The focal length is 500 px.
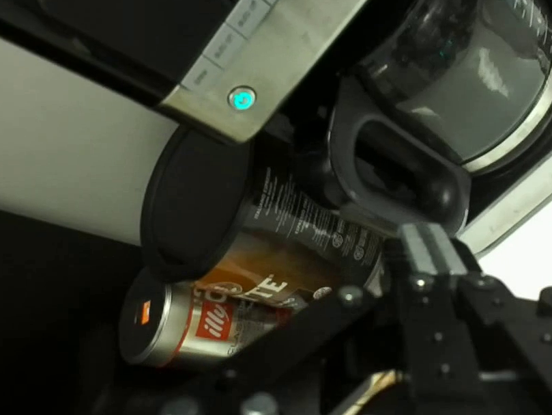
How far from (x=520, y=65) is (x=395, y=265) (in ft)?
0.656

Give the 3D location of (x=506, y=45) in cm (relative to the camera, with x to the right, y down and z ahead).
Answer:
(13.2, -9.3, 27.5)

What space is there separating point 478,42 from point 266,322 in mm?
338

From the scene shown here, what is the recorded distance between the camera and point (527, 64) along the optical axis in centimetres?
28.4

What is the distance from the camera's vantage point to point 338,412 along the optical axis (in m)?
0.115

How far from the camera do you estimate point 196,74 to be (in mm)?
210

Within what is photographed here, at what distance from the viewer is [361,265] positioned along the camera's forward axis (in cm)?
46.1

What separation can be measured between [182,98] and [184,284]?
284 mm

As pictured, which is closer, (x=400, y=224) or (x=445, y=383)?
(x=445, y=383)

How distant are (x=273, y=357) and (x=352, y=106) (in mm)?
190

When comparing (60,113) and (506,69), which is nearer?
(506,69)

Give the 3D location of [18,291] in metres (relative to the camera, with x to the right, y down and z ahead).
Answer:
(-0.284, 0.094, 0.593)

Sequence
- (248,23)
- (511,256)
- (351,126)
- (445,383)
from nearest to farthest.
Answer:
(445,383) → (248,23) → (351,126) → (511,256)

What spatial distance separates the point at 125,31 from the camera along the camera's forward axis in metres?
0.195

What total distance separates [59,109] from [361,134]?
414mm

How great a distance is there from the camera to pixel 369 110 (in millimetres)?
276

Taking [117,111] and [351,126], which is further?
[117,111]

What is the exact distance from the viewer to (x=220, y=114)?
0.733 ft

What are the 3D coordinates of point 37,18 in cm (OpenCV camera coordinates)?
(-8.2, -6.6, 18.5)

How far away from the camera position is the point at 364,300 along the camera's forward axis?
0.385 ft

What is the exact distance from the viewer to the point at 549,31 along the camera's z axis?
0.289 meters

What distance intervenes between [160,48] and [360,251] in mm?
299

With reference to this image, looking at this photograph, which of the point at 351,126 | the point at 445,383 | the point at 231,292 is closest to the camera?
the point at 445,383
